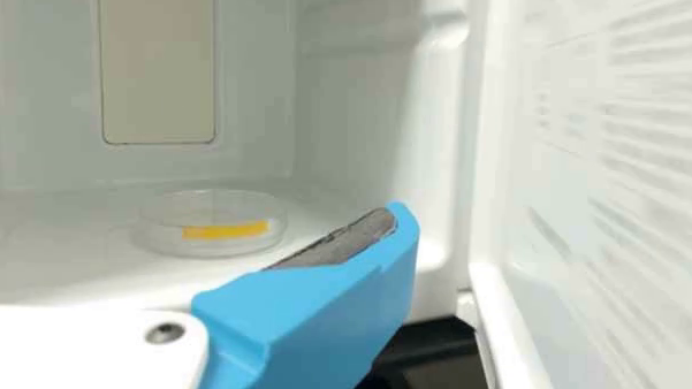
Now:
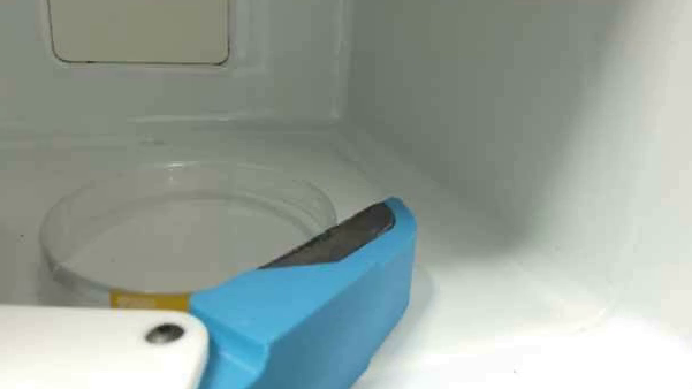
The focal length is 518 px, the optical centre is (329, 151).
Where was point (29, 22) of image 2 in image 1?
[88, 119]
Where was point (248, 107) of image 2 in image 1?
[228, 170]
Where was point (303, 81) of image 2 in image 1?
[265, 151]
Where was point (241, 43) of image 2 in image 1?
[223, 128]
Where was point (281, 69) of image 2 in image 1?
[250, 144]
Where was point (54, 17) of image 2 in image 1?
[105, 116]
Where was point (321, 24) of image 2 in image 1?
[275, 114]
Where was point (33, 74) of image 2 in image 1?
[88, 152]
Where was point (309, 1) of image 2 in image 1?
[267, 100]
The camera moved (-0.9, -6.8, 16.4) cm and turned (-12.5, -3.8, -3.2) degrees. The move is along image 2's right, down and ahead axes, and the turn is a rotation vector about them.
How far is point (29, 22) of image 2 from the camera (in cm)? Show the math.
In image 1: (88, 119)
Lens distortion: small
Without the rotation = (88, 119) rotated by (12.5, 3.8, 3.2) degrees = (125, -8)
Parallax in x = 125 - 29 = 96 px
Pixels from centre = 125 - 329 = -204 px
Depth = (focal length * move right - pixels from centre * move ahead) / parallax = (518 * (-0.9) - (-204) * 16.4) / 96 = (-466.2 - (-3345.6)) / 96 = 2879.4 / 96 = 30.0 cm
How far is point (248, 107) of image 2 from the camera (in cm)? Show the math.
In image 1: (228, 170)
Lens distortion: small
Without the rotation = (228, 170) rotated by (12.5, 3.8, 3.2) degrees = (264, 52)
Parallax in y = 52 - 107 = -55 px
Pixels from centre = 52 - 151 = -99 px
Depth = (focal length * move down - pixels from centre * move ahead) / parallax = (518 * (-6.8) - (-99) * 16.4) / (-55) = (-3522.4 - (-1623.6)) / (-55) = -1898.8 / (-55) = 34.5 cm
